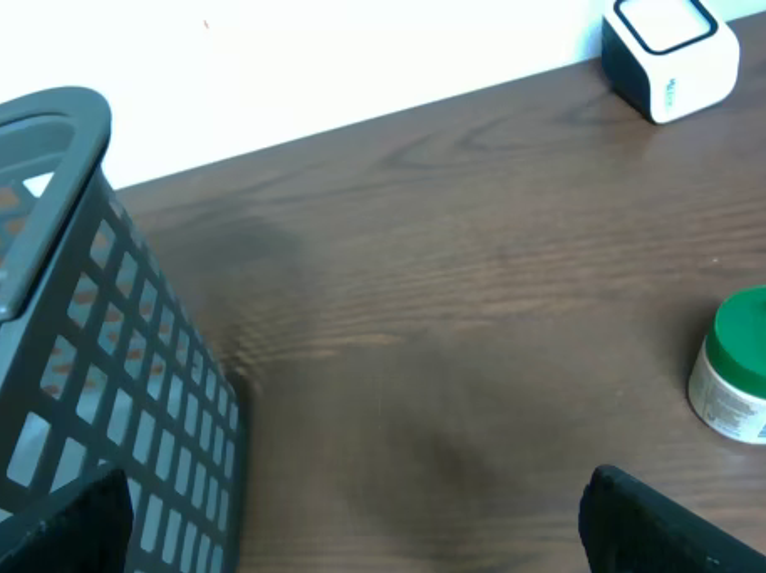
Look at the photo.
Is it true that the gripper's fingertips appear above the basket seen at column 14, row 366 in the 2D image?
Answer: No.
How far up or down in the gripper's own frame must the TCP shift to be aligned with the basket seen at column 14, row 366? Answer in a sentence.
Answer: For the arm to point straight at the basket seen at column 14, row 366, its up/down shift in the gripper's own frame is 1.1 inches down.
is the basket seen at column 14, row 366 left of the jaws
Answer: Yes.
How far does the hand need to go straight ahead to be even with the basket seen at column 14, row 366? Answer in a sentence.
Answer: Along where the gripper points, the separation between its tips and the basket seen at column 14, row 366 is 3.2 inches.
